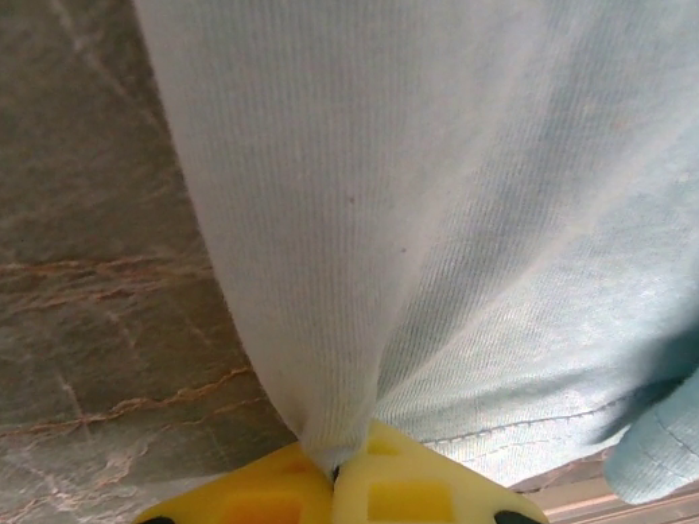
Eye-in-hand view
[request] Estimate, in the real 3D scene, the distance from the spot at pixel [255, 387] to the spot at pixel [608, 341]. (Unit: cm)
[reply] 6.4
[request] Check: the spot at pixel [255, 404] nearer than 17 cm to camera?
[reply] Yes.
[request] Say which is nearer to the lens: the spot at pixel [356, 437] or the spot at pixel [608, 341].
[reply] spot at pixel [356, 437]
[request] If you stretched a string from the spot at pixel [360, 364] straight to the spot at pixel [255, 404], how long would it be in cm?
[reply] 2.4
